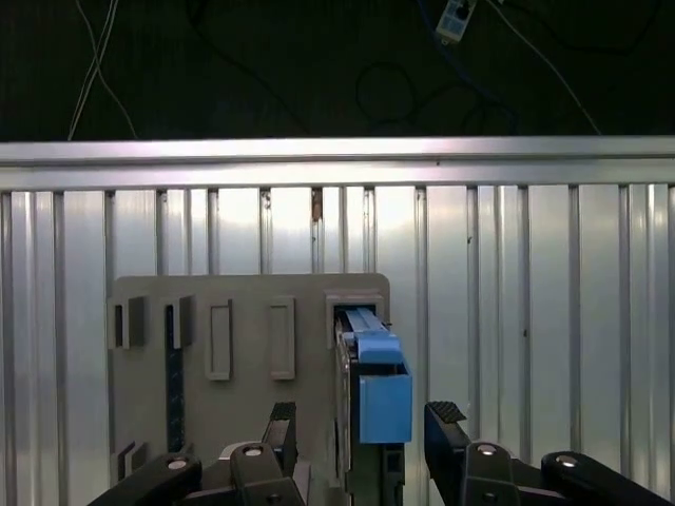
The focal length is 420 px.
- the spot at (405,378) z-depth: 0.162 meters
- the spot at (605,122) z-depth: 1.152 meters
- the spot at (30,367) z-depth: 0.319 meters
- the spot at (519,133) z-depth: 1.150 meters
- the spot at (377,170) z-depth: 0.321 meters
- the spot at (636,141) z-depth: 0.319 meters
